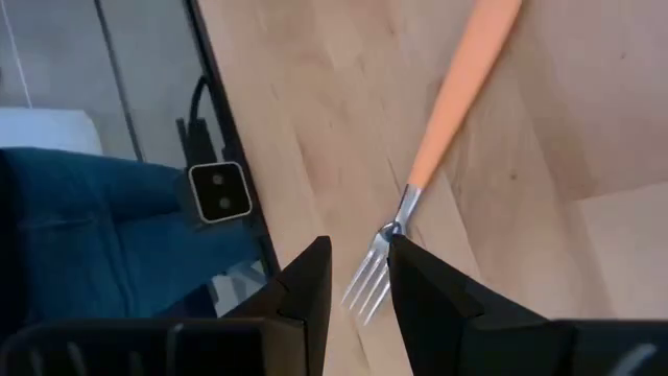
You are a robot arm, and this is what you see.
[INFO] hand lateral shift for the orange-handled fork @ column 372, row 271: Right 15mm
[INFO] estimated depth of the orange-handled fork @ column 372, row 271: 215mm
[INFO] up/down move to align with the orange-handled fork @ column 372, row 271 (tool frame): Down 68mm
